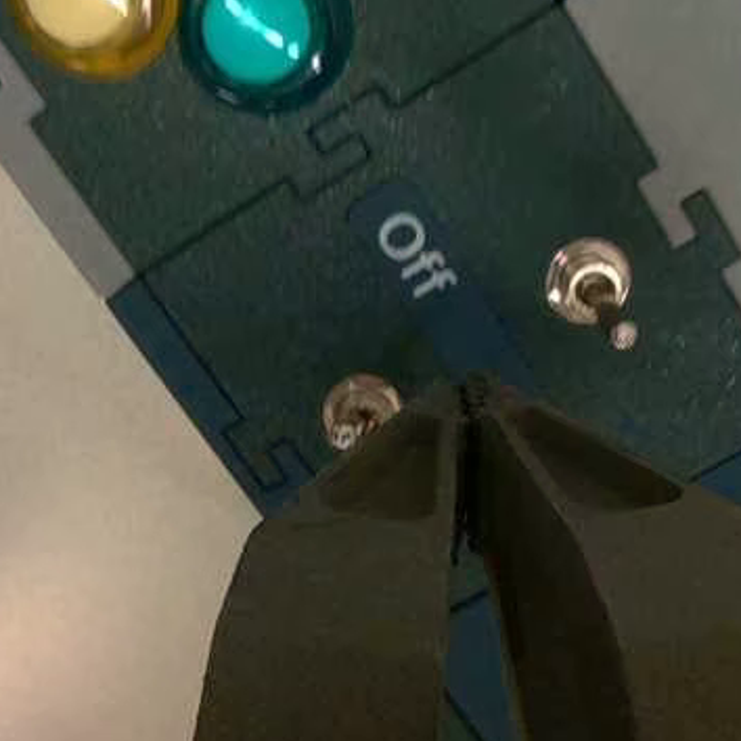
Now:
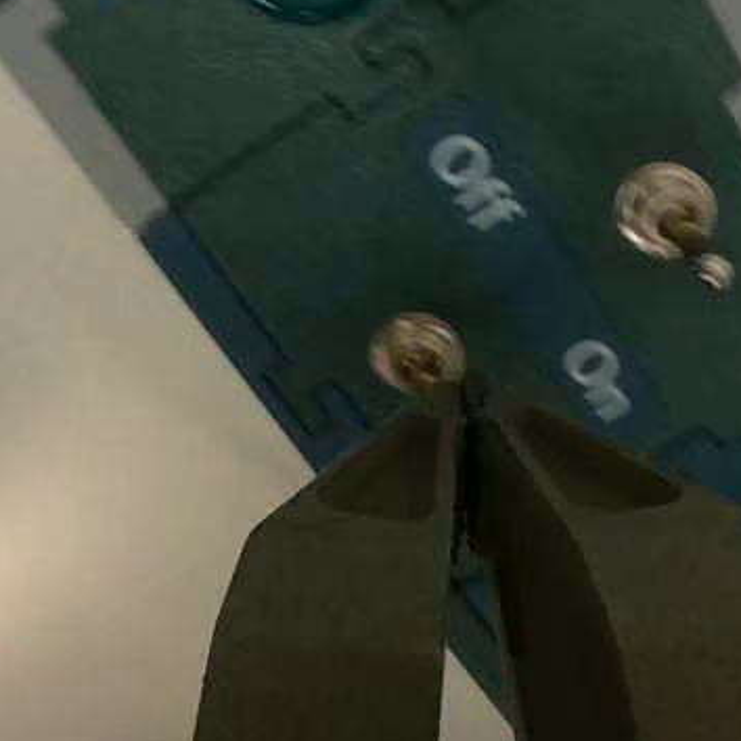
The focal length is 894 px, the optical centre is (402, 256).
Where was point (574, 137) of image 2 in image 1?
[504, 215]
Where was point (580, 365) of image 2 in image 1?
hidden
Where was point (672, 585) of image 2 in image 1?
on the gripper
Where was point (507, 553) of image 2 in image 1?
on the gripper
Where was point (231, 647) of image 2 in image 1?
on the gripper
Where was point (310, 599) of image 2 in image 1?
on the gripper
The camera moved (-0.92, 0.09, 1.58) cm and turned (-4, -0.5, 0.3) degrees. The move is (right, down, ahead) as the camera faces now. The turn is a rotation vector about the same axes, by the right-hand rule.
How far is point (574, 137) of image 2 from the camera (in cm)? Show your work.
Same point in image 1: (504, 215)
Lens distortion: small
Corrected for the turn = (504, 215) rotated by (4, 0.5, -0.3) degrees = (512, 152)
Parallax in x = 512 − 574 = -62 px
Pixels from centre = 512 − 402 = 110 px
Depth = (focal length × move right − pixels from centre × move ahead) ÷ parallax = (894 × (-0.92) − 110 × 1.58) ÷ (-62) = (-822.48 − 173.8) ÷ (-62) = -996.28 ÷ (-62) = 16.1 cm
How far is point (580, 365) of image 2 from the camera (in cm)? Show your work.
Same point in image 1: hidden, so can't triangulate
Estimated depth ≈ 17.0 cm
